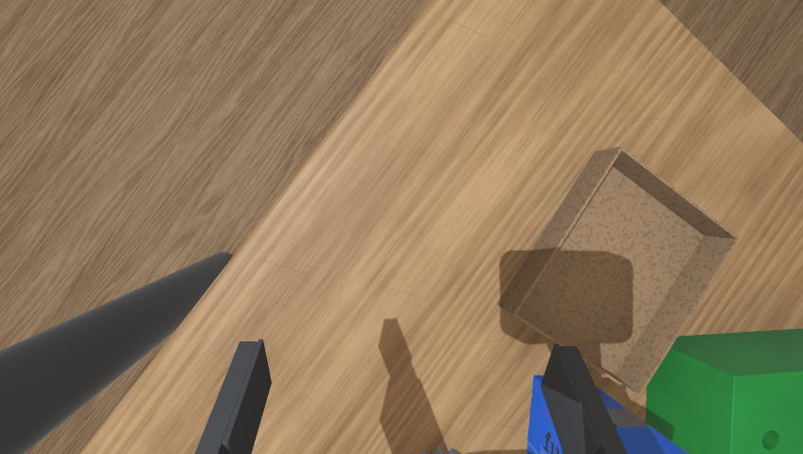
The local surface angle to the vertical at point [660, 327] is 0°.
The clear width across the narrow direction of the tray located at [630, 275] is 93 millimetres.
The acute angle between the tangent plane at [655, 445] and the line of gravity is 0°.
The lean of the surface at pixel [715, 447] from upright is 0°.
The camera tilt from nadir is 9°.
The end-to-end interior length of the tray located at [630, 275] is 110 millimetres.
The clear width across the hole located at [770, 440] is 11 millimetres.
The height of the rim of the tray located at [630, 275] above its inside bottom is 23 millimetres.
